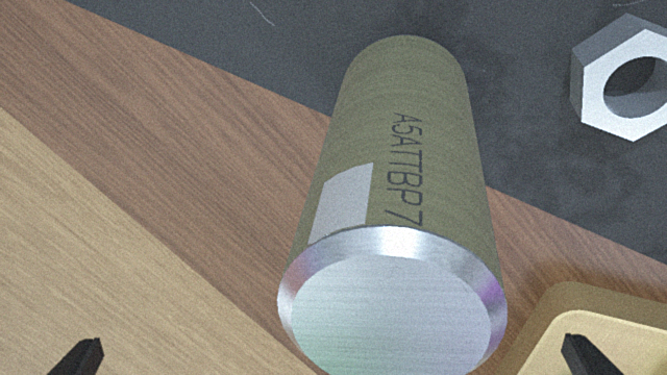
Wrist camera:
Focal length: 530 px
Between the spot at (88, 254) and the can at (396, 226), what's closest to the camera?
It looks like the can at (396, 226) is nearer.

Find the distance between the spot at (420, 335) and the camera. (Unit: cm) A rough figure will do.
It's 12 cm away.

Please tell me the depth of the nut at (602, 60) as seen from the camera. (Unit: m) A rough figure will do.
Looks like 0.19 m.

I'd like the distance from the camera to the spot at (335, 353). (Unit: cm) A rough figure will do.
Maybe 13 cm.

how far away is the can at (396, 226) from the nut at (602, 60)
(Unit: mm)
130 mm

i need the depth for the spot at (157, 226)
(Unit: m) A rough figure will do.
0.29 m, roughly.

